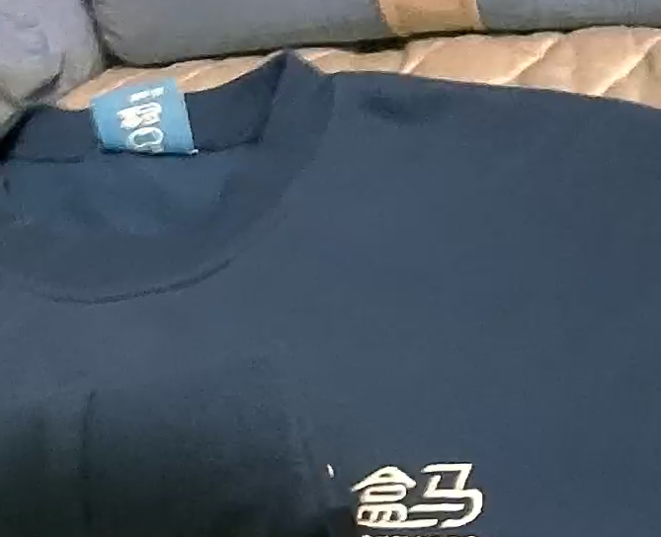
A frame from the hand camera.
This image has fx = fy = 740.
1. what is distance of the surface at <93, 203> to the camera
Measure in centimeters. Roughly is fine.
About 29 centimeters
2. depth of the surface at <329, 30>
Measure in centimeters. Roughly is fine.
About 33 centimeters
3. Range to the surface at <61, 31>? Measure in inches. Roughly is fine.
About 14 inches
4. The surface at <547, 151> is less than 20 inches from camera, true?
Yes
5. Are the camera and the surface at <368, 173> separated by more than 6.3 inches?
Yes
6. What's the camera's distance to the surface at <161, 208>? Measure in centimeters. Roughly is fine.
About 28 centimeters
